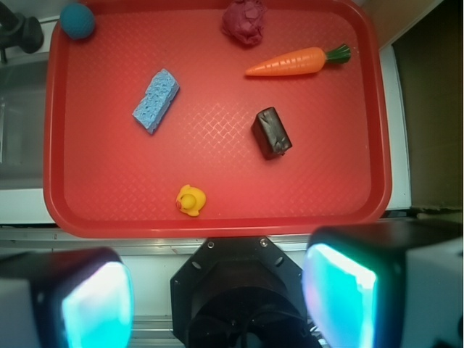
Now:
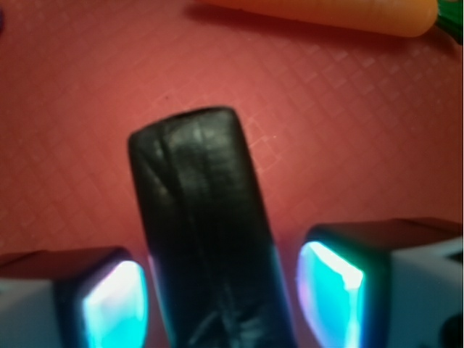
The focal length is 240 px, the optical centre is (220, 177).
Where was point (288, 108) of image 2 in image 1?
[280, 103]
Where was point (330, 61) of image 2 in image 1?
[291, 85]
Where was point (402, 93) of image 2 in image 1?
[317, 90]
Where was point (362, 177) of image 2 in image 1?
[307, 120]
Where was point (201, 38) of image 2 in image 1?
[250, 85]
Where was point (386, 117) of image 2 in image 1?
[312, 99]
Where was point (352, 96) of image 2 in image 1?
[300, 95]
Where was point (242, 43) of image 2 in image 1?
[263, 85]
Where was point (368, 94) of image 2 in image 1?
[305, 93]
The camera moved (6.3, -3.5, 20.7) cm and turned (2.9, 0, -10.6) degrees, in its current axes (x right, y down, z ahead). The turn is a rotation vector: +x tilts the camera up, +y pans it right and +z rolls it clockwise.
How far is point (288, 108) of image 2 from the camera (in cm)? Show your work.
In image 1: (280, 103)
Lens distortion: small
Without the rotation = (280, 103) rotated by (-2.9, 0, 10.6) degrees = (291, 128)
Disparity in y = 128 - 108 = 20 px
Pixels from centre = 128 - 177 = -49 px
Depth = (focal length * move down - pixels from centre * move ahead) / disparity = (240 * (-3.5) - (-49) * 20.7) / 20 = (-840 - (-1014.3)) / 20 = 174.3 / 20 = 8.7 cm
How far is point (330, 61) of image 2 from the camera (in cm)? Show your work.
In image 1: (291, 85)
Lens distortion: too large to triangulate
Estimated depth: about 9.3 cm
